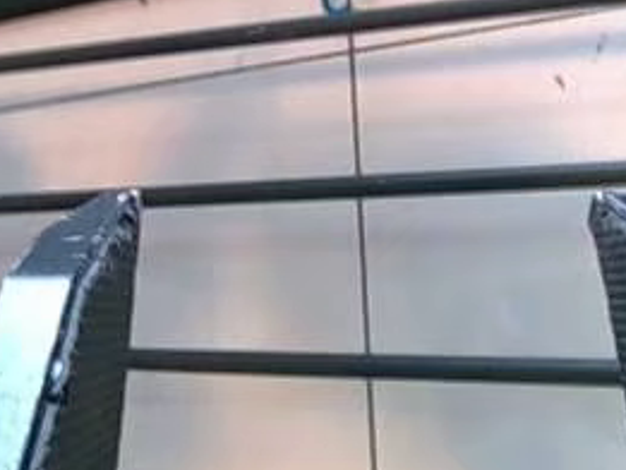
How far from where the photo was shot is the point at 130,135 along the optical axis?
2.805ft

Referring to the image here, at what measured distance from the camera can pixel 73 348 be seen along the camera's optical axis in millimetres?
86

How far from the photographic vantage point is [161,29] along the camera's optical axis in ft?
2.828

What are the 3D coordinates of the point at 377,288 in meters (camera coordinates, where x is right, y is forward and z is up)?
(0.049, 0.759, -0.039)

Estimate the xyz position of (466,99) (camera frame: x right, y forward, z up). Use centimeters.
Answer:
(12.0, 75.9, 10.7)

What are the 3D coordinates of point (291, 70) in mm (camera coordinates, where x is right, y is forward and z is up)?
(-18, 816, 140)

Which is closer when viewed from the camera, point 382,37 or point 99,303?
point 99,303

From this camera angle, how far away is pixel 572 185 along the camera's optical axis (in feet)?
1.915

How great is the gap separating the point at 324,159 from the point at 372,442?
21.9 centimetres

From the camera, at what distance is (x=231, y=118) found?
0.825 meters

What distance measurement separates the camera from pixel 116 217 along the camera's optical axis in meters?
0.107

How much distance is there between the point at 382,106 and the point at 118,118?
0.796 ft

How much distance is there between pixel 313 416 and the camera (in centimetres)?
75.9

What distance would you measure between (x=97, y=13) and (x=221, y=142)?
7.32 inches

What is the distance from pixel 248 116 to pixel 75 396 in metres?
0.744

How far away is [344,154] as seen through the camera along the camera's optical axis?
78.7 cm

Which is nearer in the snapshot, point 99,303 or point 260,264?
point 99,303

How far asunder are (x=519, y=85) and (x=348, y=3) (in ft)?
0.531

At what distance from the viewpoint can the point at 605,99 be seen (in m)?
0.720

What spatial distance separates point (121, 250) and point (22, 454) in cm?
3.1
